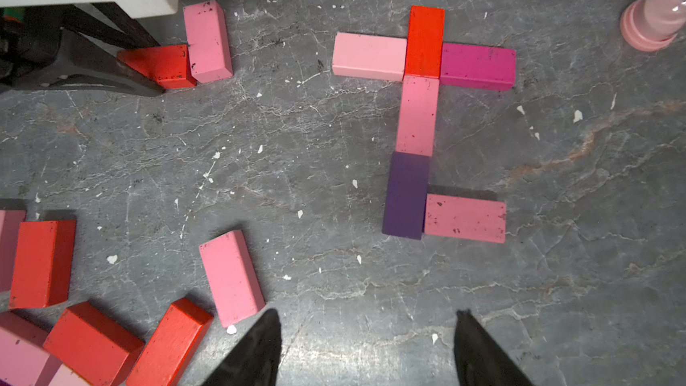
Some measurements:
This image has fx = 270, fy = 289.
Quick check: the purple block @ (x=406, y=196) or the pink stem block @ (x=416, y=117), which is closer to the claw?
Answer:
purple block
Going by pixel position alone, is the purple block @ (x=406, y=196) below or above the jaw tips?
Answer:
above
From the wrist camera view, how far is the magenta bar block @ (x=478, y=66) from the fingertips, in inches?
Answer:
7.9
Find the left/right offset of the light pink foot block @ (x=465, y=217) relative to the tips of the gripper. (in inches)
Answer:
right 2.7
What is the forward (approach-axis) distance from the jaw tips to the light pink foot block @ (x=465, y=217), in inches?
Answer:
4.2
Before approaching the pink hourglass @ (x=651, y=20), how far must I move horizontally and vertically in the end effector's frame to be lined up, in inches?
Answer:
right 8.9 / up 3.6
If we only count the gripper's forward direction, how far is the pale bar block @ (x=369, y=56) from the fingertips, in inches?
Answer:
6.9
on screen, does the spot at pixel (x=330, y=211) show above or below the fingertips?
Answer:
above
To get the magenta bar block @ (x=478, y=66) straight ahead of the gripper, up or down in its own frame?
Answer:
up
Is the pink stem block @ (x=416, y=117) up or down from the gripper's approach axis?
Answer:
up
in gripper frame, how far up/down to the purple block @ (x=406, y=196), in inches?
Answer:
down 0.9
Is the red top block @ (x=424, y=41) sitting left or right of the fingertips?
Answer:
right
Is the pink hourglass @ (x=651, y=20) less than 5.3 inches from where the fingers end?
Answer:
no
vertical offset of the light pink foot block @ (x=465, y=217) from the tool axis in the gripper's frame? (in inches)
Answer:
down 1.4
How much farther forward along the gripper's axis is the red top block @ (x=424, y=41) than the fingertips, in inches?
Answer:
7.2
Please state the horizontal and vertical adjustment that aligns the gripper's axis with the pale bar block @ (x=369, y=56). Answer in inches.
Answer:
left 0.1 / up 2.6
